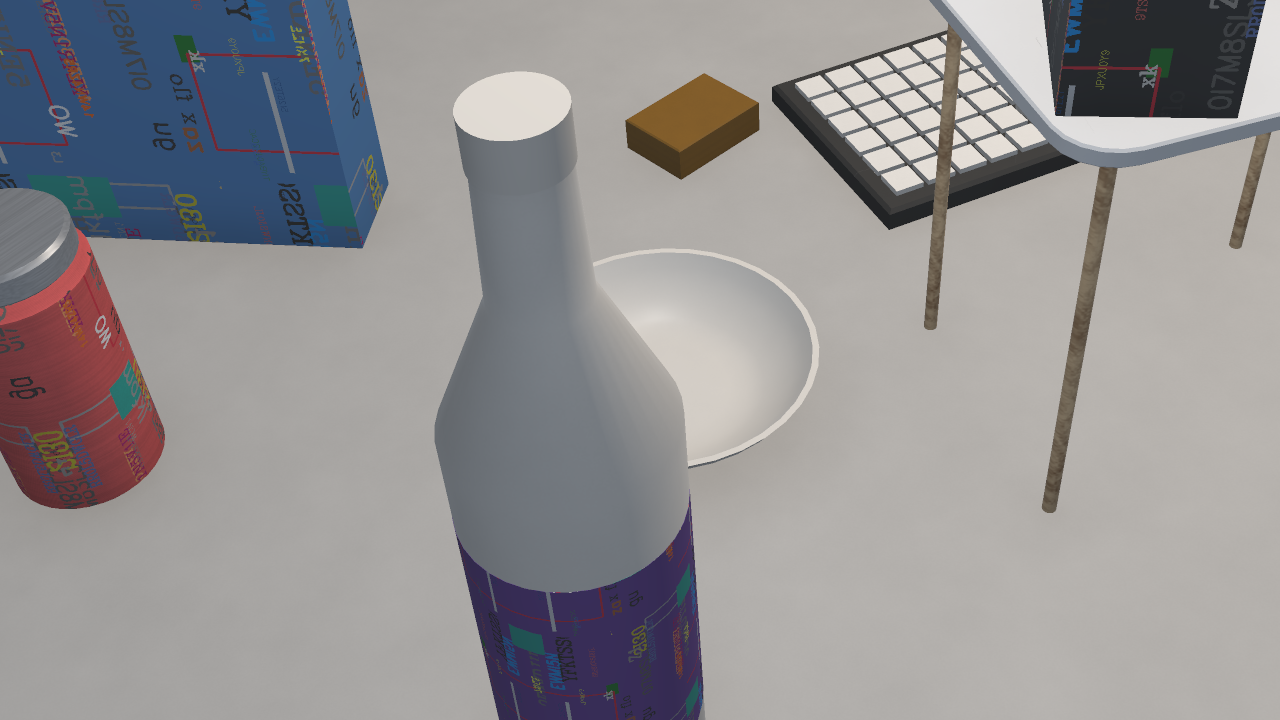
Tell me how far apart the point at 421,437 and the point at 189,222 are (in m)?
0.20

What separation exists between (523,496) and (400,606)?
0.767 ft

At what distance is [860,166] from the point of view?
2.739 feet

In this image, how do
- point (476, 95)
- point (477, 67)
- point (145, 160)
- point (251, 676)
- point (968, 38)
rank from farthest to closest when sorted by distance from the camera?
point (477, 67), point (145, 160), point (251, 676), point (968, 38), point (476, 95)

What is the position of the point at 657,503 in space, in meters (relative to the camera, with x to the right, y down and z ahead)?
(0.005, 0.043, 0.469)

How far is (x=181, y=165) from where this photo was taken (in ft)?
2.66

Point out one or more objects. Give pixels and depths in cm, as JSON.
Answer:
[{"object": "box", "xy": [692, 125], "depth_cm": 86.0}]

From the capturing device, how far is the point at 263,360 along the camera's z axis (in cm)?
77.9

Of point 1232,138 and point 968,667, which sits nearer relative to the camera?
point 1232,138

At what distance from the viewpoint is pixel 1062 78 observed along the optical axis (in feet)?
1.75

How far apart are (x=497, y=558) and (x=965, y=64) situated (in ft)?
1.72

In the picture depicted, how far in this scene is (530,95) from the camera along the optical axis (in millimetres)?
401

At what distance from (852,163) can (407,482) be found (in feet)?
0.97

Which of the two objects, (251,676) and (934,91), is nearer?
(251,676)

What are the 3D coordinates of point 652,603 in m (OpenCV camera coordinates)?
(0.004, 0.076, 0.496)

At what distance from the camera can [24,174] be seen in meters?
0.83

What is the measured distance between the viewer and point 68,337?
0.65 m

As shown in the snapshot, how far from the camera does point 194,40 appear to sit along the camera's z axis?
0.76 meters
